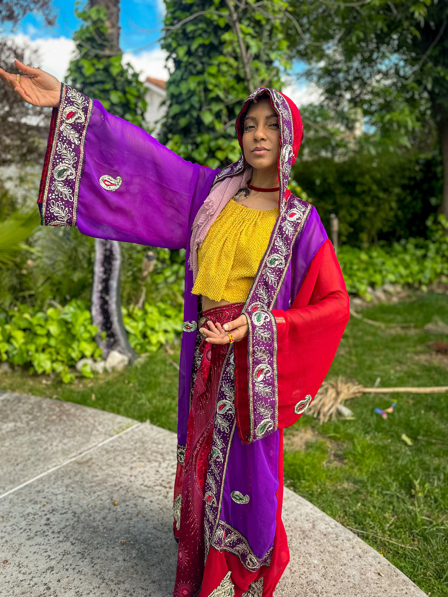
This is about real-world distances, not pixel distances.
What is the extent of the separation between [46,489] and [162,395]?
4.61 ft

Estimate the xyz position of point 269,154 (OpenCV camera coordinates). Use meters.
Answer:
(0.15, -0.47, 1.54)

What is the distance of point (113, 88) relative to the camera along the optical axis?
4.67 metres

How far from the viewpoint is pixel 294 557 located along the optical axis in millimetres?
2057

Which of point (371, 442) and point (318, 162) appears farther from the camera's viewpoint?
point (318, 162)

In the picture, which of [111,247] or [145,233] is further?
[111,247]

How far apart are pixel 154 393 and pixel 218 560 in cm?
214

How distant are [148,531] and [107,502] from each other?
0.99 feet

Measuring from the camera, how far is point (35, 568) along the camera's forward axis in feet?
6.31

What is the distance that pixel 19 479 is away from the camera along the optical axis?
99.0 inches

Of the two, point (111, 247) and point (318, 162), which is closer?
point (111, 247)

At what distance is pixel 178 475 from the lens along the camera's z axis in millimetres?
1903

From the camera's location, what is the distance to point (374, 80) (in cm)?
809

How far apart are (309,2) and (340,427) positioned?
23.2ft

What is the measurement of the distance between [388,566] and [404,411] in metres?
1.83

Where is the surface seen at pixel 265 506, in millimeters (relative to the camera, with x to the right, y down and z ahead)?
(140, 709, 1597)

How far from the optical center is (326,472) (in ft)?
9.39

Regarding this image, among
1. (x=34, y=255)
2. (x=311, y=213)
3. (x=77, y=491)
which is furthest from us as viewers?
(x=34, y=255)

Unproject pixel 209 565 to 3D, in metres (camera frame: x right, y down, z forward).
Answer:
(-0.05, 0.94, 1.65)

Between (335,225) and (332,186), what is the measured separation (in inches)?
91.6

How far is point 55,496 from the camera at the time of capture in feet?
7.83

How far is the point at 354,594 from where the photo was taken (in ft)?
6.13

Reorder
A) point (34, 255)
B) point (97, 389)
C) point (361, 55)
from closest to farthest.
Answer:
point (97, 389), point (34, 255), point (361, 55)
